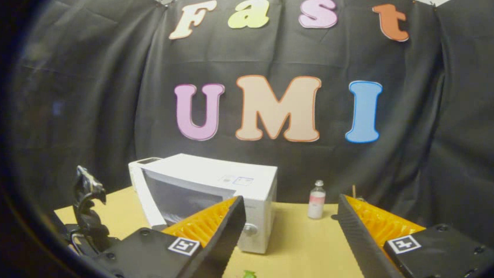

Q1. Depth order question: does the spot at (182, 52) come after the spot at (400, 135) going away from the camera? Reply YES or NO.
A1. YES

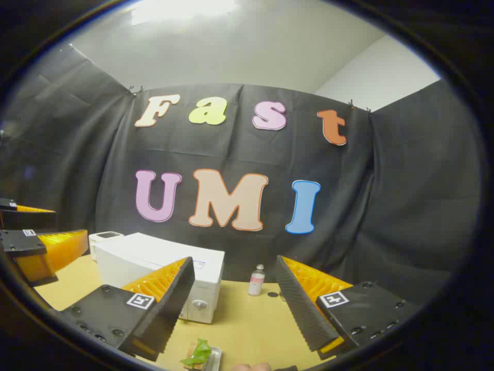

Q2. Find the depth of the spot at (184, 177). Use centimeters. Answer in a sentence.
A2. The picture puts the spot at (184, 177) at a depth of 79.0 cm.

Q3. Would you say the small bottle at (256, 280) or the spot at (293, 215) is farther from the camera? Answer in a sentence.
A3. Given the small bottle at (256, 280) and the spot at (293, 215), the farther one from the lens is the spot at (293, 215).

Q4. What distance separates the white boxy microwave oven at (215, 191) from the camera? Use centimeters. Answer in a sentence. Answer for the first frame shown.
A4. The z-distance from the camera to the white boxy microwave oven at (215, 191) is 47.5 cm.

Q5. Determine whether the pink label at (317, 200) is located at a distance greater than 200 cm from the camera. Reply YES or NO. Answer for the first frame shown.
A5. NO

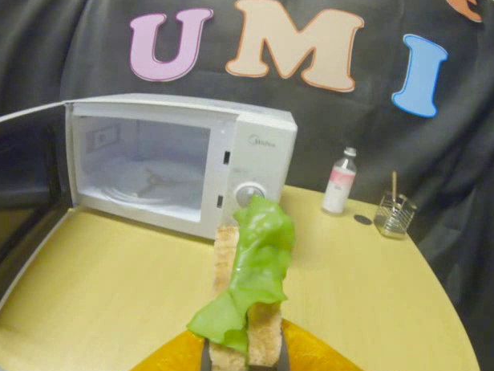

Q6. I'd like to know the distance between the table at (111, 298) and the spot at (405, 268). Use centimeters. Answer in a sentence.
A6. The segment joining the table at (111, 298) and the spot at (405, 268) has a length of 56.7 cm.

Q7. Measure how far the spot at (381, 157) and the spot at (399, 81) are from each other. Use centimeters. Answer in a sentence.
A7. The segment joining the spot at (381, 157) and the spot at (399, 81) has a length of 27.5 cm.

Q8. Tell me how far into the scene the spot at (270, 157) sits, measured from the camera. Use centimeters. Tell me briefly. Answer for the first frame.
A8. The spot at (270, 157) is at a depth of 81.7 cm.

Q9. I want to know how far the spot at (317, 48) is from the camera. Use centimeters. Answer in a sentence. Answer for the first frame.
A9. Looking through the camera, the spot at (317, 48) is about 67.8 cm away.

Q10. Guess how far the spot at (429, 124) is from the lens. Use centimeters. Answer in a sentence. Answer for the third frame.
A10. From where the picture was taken, the spot at (429, 124) is about 61.6 cm away.

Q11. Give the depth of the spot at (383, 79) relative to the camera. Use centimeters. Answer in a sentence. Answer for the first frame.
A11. Seen from the camera, the spot at (383, 79) lies at a depth of 60.8 cm.

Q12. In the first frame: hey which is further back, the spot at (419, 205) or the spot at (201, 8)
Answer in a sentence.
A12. Comparing how far the spot at (419, 205) and the spot at (201, 8) are from the camera, the farther is the spot at (201, 8).

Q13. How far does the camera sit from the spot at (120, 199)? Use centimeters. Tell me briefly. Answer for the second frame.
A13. The spot at (120, 199) is at a depth of 76.6 cm.

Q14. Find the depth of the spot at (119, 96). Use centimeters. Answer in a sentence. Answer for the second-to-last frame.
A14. Relative to the camera, the spot at (119, 96) sits at a depth of 77.0 cm.

